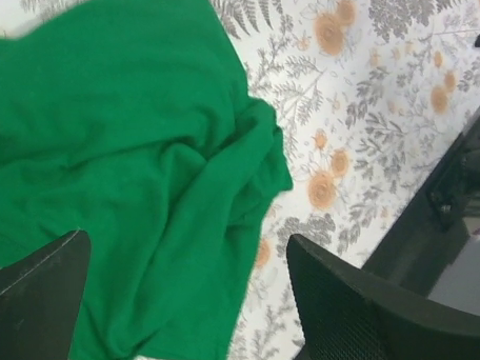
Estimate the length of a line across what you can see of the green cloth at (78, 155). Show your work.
True size ≈ 24.4 cm
Endpoints: (40, 28), (139, 354)
Size in pixels = sqrt((139 - 40)^2 + (354 - 28)^2) = 341 px
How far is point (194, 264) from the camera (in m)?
0.30
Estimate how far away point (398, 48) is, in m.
0.51
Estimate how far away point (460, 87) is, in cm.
58.4
